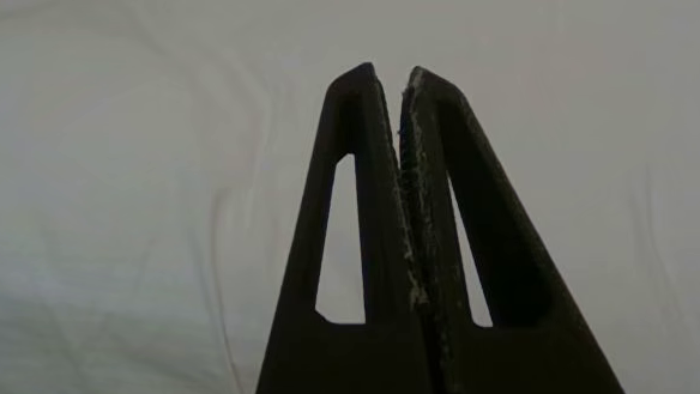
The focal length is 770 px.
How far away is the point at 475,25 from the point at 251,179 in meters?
0.154

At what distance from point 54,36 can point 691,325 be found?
347mm

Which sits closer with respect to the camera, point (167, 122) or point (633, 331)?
point (633, 331)

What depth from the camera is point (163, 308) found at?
1.101 feet

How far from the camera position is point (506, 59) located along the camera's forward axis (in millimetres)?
397

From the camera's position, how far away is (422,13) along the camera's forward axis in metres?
0.425

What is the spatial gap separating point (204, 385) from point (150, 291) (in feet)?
0.150

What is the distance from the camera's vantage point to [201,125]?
0.375 meters

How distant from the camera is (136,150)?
0.368 metres

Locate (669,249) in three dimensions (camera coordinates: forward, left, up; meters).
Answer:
(0.329, -0.134, -0.022)

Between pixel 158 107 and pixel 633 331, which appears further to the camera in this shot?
pixel 158 107

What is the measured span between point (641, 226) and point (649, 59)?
0.348 ft

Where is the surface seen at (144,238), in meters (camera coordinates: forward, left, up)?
(0.345, 0.091, -0.018)

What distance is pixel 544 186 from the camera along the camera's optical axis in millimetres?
345

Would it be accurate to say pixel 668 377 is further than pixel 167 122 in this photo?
No

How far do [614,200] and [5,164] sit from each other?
0.924 ft

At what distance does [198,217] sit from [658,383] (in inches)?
7.88

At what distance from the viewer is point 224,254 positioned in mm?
337

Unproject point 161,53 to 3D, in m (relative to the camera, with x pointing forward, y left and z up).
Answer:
(0.409, 0.101, 0.077)

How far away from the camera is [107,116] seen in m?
0.381

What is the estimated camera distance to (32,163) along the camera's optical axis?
0.367 metres
